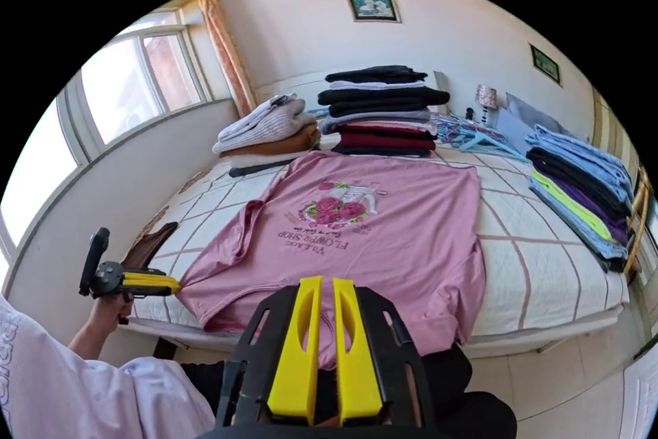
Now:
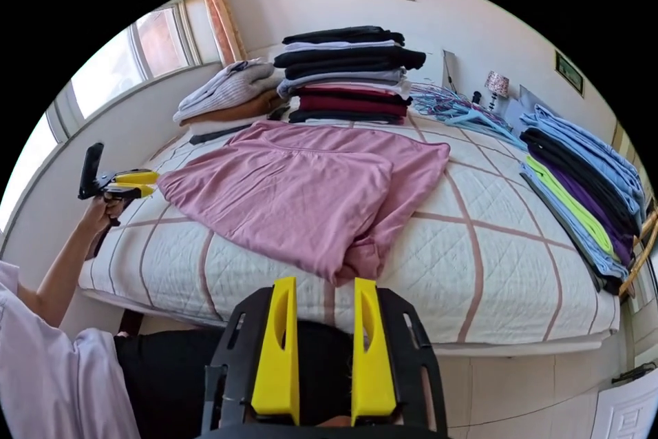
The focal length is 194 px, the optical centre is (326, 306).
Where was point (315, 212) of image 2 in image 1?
[410, 238]
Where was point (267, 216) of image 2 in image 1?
[369, 241]
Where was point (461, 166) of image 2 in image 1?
[489, 192]
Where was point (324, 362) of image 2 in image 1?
[443, 356]
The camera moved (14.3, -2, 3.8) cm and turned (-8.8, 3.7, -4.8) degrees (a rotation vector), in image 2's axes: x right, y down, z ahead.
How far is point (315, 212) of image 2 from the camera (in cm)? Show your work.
In image 1: (410, 238)
Lens distortion: too large to triangulate
Depth by eye ~ 23.9 cm
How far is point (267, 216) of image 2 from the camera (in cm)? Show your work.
In image 1: (369, 241)
Lens distortion: too large to triangulate
Depth by eye ~ 24.6 cm
